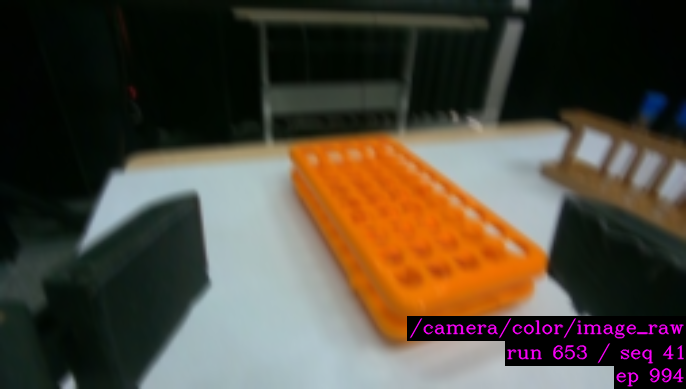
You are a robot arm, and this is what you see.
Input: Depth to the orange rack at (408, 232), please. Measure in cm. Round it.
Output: Approximately 27 centimeters.
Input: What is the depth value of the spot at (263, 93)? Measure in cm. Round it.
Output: Approximately 169 centimeters.
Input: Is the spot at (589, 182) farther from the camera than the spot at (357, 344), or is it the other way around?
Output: The spot at (589, 182).
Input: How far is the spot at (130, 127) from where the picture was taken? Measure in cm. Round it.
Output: Approximately 132 centimeters.
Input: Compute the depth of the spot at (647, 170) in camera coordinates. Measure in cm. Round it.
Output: Approximately 49 centimeters.
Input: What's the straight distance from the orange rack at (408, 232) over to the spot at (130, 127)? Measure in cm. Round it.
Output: Approximately 139 centimeters.
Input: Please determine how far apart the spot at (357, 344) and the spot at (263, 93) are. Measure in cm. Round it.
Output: Approximately 162 centimeters.
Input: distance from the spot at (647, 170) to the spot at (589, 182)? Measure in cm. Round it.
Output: Approximately 14 centimeters.
